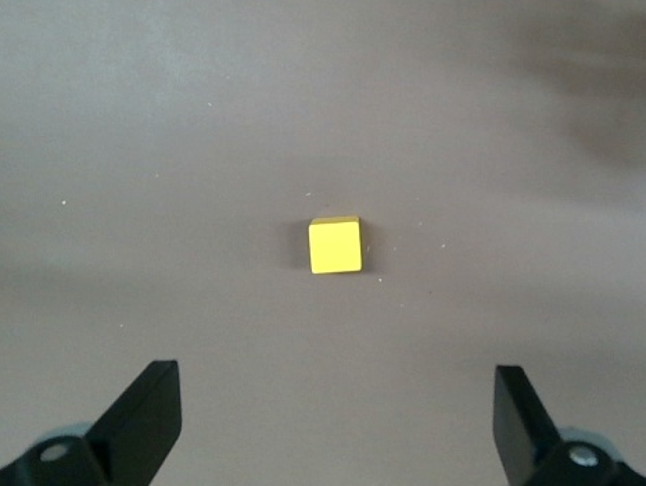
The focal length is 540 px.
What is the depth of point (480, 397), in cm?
59.3
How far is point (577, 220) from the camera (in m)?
0.580
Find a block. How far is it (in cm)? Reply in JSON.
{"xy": [334, 245], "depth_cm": 53.2}
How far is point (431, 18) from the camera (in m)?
0.563
